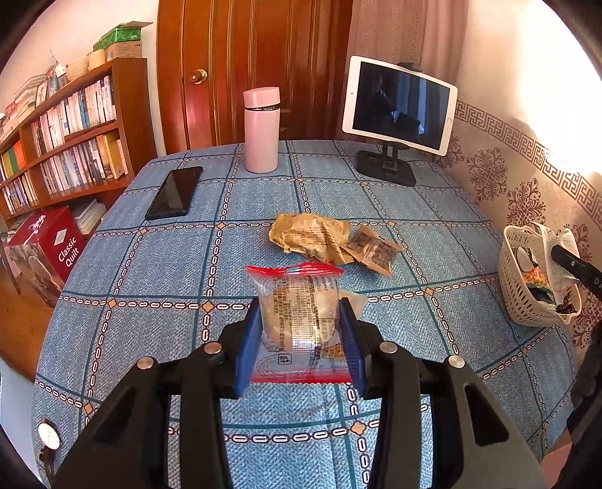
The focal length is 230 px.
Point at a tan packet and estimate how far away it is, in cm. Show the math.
Location: (367, 246)
Edges: (351, 237), (393, 262)
Apparent span = sqrt((393 - 351)**2 + (262 - 237)**2) = 49 px
Physical span ~ 5.8 cm
Depth = focal length * physical span / apparent span = 230 * 5.8 / 49 = 27.2 cm
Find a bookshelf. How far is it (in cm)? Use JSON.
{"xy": [132, 123], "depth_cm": 62.4}
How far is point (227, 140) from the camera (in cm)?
93.1
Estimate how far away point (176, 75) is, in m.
0.68
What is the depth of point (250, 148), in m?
0.39
